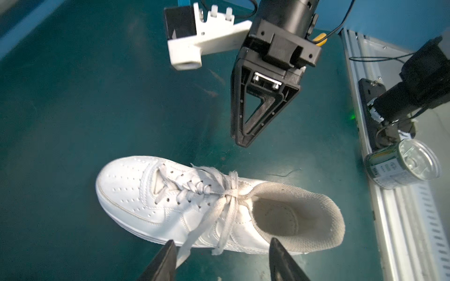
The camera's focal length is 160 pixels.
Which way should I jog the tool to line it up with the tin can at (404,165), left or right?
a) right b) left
a)
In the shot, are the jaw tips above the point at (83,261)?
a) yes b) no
a)
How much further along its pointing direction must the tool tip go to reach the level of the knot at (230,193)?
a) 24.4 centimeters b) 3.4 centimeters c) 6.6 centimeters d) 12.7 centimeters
c)
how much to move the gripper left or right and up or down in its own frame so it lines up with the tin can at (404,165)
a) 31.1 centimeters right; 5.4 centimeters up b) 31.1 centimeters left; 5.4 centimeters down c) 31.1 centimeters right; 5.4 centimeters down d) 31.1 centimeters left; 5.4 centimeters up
c)
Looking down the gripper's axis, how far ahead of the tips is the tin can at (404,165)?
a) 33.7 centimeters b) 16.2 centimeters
b)
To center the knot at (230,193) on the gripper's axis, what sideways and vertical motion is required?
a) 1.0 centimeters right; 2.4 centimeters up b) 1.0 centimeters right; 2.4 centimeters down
b)
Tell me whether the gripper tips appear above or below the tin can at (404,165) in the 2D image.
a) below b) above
a)
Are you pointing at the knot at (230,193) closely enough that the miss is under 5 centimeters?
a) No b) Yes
b)
